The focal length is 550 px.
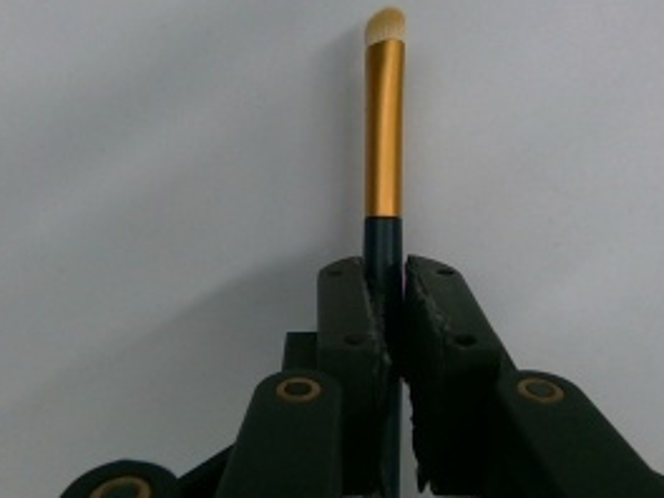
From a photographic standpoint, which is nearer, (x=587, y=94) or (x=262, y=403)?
(x=262, y=403)

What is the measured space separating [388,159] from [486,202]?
3.6cm

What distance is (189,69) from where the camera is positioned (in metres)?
0.13

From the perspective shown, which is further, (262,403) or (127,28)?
(127,28)

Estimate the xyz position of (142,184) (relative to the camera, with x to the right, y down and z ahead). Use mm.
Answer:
(-43, -14, 124)

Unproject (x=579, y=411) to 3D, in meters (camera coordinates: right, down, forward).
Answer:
(0.030, 0.020, 0.066)

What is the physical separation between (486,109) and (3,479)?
13.4 cm

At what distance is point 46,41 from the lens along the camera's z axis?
0.13m

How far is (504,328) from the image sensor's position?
11.9 centimetres

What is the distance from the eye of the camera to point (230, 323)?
120 mm

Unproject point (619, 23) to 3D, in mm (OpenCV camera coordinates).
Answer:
(67, -52, 127)

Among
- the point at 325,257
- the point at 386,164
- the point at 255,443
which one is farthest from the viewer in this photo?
the point at 325,257

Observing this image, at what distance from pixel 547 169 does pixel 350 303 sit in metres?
0.06

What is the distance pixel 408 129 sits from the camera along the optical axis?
12.5 cm

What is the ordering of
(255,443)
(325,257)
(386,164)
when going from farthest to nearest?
1. (325,257)
2. (386,164)
3. (255,443)

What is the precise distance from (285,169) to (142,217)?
3.4cm

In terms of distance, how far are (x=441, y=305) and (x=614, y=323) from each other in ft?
0.19

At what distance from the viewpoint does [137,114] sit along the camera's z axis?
126mm

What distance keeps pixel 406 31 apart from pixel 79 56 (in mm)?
76

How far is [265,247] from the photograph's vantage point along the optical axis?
0.12 meters

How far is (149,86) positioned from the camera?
0.13 meters

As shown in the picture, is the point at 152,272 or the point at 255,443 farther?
the point at 152,272

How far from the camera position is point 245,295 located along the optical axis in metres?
0.12
